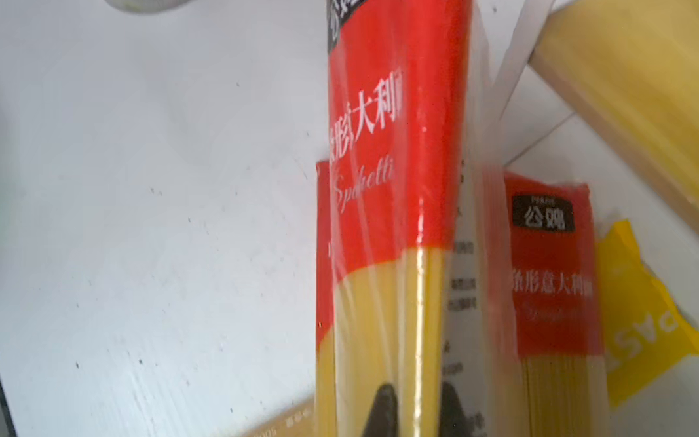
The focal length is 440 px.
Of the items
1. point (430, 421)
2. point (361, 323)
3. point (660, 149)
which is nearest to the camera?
point (430, 421)

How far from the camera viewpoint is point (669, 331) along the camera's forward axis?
0.871ft

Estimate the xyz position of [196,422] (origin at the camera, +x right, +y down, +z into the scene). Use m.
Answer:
(-0.086, 0.110, 0.297)

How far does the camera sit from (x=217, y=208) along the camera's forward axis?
34.1 cm

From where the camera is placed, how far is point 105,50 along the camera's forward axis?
39.6 cm

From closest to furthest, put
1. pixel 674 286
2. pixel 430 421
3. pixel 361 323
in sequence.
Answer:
pixel 430 421 < pixel 361 323 < pixel 674 286

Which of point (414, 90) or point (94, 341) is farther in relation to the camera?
point (94, 341)

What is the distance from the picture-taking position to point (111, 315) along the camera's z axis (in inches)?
12.65

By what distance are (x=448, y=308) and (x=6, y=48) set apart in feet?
1.519

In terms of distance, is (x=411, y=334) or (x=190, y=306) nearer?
(x=411, y=334)

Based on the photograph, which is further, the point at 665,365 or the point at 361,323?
the point at 665,365

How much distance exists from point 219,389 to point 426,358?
0.826 feet

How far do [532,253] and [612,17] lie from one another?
129 mm

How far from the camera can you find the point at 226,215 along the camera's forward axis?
0.338 m

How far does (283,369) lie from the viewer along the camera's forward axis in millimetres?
302

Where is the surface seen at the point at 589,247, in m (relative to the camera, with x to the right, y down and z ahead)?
(0.149, 0.017, 0.259)

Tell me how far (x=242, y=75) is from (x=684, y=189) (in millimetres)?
330

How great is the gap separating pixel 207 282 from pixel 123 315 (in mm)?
53

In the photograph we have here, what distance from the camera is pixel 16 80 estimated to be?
0.390 meters

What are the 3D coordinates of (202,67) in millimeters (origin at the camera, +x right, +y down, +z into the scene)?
(-122, -121, 384)

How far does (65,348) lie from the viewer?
0.317 metres

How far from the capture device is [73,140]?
36.6cm

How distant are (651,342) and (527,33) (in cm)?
20.9
